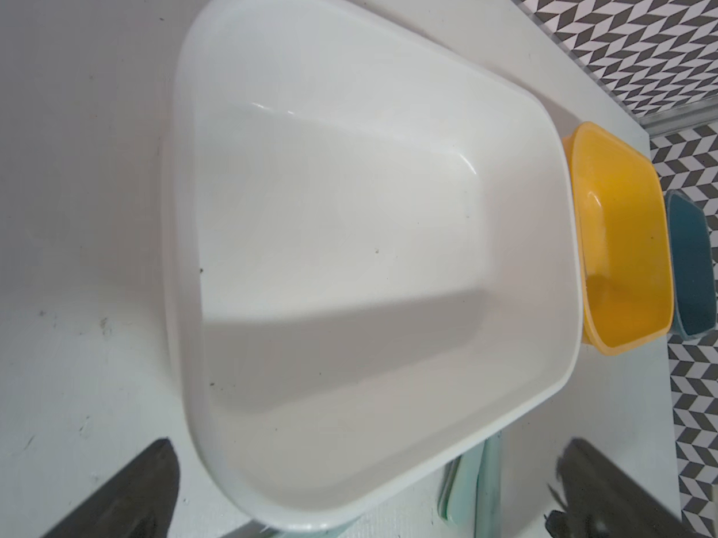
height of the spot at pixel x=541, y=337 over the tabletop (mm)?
~46 mm.

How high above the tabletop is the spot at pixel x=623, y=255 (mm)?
~26 mm.

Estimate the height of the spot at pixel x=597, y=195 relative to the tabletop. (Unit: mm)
~17 mm.

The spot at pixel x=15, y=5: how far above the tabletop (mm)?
~0 mm.

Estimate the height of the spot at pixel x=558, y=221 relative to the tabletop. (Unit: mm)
~59 mm.

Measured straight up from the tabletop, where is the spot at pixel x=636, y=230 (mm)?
~41 mm.

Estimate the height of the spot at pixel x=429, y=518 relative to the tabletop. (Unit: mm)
~0 mm.

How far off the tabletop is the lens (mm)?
~172 mm.

